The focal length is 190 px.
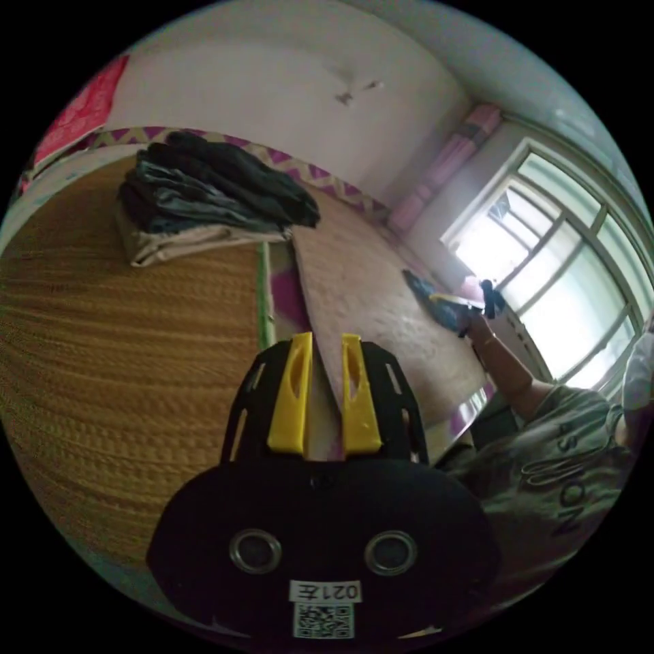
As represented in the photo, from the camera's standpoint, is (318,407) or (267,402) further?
(318,407)

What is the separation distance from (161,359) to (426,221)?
2540 millimetres

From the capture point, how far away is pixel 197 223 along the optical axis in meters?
0.295

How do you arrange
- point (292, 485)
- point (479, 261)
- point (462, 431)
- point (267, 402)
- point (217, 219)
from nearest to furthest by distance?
point (292, 485) → point (267, 402) → point (217, 219) → point (462, 431) → point (479, 261)

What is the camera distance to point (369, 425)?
6.7 centimetres

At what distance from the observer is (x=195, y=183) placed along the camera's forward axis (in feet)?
0.724

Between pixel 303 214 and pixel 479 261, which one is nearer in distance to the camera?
pixel 303 214

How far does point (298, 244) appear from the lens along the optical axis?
0.588m

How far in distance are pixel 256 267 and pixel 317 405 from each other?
0.315 metres

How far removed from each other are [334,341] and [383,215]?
8.105ft

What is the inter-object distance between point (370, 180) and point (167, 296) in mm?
2417

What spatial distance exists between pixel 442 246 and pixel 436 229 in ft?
0.767

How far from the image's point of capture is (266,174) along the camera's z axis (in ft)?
1.155

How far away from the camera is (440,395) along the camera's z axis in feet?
1.674

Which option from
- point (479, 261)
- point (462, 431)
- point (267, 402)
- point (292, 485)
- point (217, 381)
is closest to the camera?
point (292, 485)

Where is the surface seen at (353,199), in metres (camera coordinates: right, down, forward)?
(0.248, -1.554, 1.929)

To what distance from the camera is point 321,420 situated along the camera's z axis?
293 mm

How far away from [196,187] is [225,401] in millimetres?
360

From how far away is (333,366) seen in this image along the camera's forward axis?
0.356 metres

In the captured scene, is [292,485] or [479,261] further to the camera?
[479,261]

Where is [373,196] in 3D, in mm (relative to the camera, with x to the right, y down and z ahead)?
(507, -1654, 1960)

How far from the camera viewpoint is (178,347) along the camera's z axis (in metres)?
0.216

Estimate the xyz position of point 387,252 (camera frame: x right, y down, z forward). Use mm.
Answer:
(386, -553, 1225)
